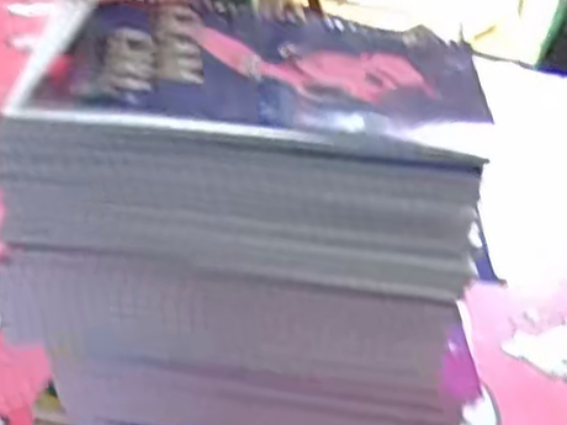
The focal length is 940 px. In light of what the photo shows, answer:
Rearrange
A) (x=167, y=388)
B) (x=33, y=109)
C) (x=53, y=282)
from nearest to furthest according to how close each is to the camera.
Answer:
(x=33, y=109) < (x=53, y=282) < (x=167, y=388)

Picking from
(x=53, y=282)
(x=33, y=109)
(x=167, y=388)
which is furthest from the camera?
(x=167, y=388)

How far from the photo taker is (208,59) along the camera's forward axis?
0.44m

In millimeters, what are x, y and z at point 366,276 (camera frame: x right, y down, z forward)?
(35, 27, 401)

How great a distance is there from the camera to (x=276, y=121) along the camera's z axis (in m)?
0.38

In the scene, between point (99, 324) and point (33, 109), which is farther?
point (99, 324)

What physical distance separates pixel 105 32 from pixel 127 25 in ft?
0.04

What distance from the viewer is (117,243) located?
399 millimetres

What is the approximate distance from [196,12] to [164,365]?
180mm

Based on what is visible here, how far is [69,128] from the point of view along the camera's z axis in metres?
0.37

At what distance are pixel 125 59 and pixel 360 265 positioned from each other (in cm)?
14.1

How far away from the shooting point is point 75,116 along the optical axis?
0.37 m

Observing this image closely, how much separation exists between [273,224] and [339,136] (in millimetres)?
46

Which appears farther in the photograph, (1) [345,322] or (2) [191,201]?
(1) [345,322]

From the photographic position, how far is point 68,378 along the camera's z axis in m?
0.45

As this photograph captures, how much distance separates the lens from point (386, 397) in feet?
1.48

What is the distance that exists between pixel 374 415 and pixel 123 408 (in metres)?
0.12

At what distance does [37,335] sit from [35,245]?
0.188 ft

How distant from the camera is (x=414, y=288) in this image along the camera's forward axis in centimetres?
40.3

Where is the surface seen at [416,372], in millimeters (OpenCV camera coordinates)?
(61, 74, 439)

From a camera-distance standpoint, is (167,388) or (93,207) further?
(167,388)

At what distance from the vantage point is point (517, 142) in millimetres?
1971

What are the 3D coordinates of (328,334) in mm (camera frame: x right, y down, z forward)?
(21, 56, 435)
